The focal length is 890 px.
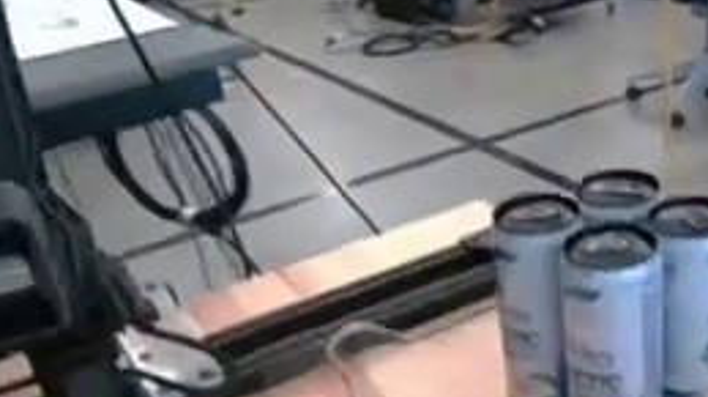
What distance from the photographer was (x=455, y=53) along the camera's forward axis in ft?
15.407

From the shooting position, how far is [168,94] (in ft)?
3.513

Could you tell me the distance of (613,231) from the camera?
0.492 metres

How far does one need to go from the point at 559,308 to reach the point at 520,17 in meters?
4.607

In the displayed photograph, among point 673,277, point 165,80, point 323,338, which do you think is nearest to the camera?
point 673,277

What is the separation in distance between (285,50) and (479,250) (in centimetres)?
445.9

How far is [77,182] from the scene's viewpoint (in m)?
3.572

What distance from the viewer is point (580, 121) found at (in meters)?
3.560

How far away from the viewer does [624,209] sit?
0.518 m

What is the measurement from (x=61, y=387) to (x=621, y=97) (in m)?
3.396

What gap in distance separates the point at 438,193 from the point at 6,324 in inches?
111.57

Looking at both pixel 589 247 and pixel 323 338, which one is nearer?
pixel 589 247

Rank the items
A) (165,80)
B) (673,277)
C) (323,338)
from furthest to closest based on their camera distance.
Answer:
(165,80)
(323,338)
(673,277)

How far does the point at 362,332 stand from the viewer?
730 millimetres

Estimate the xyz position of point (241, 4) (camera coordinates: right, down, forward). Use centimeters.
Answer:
(-65.0, -120.9, 613.3)

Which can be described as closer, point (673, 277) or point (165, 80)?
point (673, 277)

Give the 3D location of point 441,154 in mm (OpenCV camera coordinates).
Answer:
(342, -165, 3447)

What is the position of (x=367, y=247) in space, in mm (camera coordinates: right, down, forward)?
(16, 47, 870)

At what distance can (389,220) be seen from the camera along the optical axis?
2.997 metres

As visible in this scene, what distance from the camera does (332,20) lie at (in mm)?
5642

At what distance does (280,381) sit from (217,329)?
0.089 meters

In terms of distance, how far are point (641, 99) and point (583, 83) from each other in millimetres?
363
